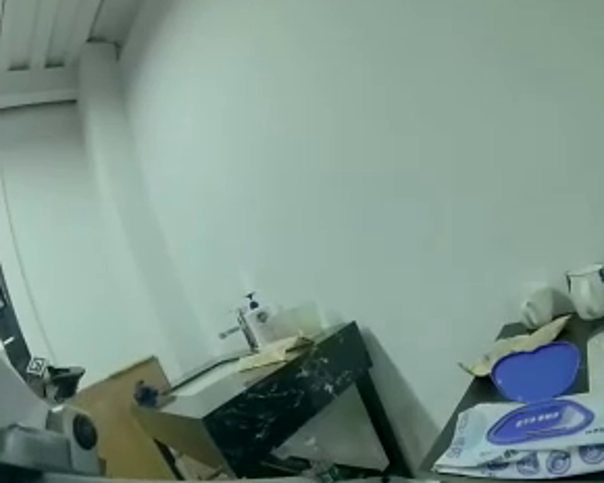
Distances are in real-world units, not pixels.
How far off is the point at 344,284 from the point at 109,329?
138.0 cm

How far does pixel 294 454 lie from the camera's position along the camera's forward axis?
1.049 m

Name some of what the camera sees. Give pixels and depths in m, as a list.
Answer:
- pack (552,429): 0.186 m

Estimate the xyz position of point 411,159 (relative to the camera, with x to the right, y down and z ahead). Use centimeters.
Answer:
(23.9, -19.6, 70.2)

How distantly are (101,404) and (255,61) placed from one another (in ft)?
5.357

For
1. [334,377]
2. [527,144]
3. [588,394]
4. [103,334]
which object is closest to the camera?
[588,394]

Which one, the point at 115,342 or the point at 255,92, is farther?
the point at 115,342

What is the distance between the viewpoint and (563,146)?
1.539 ft

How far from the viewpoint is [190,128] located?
1351 mm

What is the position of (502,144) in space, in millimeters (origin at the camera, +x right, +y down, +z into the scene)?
(380, -214, 552)

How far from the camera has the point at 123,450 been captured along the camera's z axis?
1.345 m

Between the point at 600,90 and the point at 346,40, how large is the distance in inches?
23.37

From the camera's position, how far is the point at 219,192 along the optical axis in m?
1.255

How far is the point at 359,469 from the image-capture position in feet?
2.726

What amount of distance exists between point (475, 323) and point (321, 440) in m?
0.761

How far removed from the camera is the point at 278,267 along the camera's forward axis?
1.082 meters

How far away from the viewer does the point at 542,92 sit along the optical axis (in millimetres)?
486

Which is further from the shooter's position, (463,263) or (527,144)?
(463,263)
